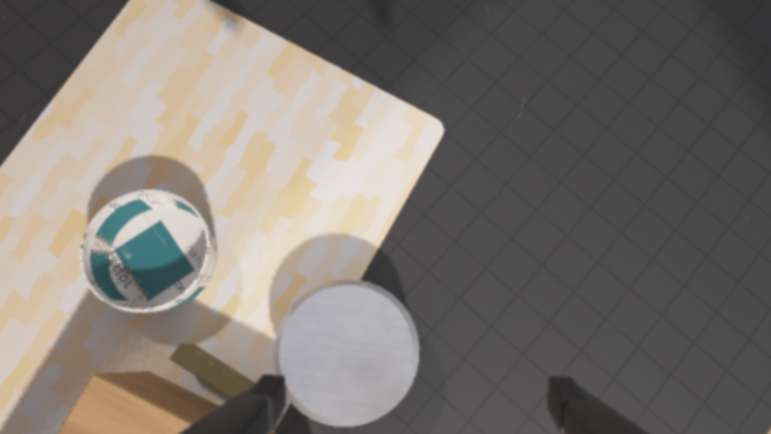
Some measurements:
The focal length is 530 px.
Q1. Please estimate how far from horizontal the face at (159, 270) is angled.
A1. 0°

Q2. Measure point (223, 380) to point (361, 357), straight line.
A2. 3 in

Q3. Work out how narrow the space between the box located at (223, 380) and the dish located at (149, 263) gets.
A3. 1 in

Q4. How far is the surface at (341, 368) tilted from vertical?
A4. 90°

